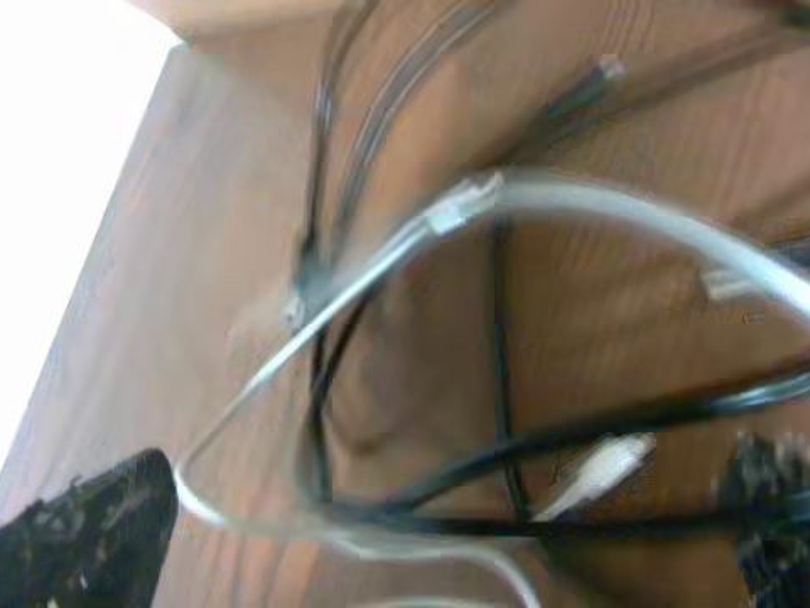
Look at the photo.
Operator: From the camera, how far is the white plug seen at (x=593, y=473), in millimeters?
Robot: Somewhere near 158 mm.
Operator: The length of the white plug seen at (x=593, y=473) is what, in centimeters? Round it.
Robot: It's 4 cm long.
